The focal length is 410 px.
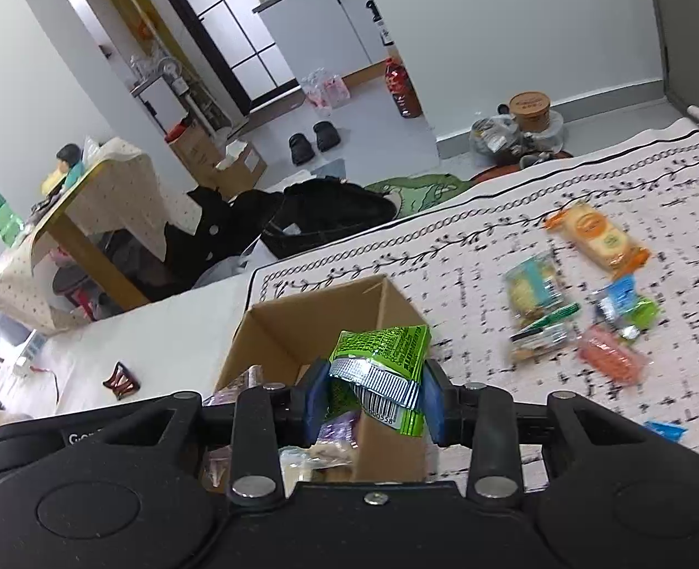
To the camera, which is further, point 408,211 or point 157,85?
point 157,85

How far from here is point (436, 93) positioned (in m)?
1.221

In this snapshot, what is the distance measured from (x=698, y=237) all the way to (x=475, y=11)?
1.059 metres

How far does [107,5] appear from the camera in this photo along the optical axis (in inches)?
83.55

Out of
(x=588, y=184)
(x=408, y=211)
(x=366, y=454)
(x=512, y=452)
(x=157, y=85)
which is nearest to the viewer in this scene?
(x=512, y=452)

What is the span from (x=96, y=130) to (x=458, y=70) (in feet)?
4.527

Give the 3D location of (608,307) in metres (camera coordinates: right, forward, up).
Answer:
(0.195, 0.268, -0.020)

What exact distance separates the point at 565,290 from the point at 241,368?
285mm

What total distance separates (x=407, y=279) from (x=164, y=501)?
15.63 inches

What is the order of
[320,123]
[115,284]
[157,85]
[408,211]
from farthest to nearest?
[157,85] → [320,123] → [408,211] → [115,284]

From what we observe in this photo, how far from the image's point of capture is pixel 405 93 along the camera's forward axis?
155.4cm

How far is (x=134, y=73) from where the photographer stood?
2299 mm

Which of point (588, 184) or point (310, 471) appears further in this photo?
point (588, 184)

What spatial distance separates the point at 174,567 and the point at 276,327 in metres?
0.352

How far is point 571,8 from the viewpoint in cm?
90.4

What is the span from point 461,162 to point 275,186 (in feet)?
2.845

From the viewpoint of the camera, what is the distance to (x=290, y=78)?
2751 mm

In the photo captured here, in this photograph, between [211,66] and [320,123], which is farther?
[211,66]

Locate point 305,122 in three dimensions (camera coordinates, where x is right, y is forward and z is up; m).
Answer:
(-0.260, 2.237, 0.925)

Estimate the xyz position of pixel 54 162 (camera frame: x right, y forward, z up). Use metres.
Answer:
(-1.271, 1.369, 0.498)

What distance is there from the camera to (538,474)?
0.237 m

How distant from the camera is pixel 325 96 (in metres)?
2.116

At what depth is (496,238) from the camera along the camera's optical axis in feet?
1.309
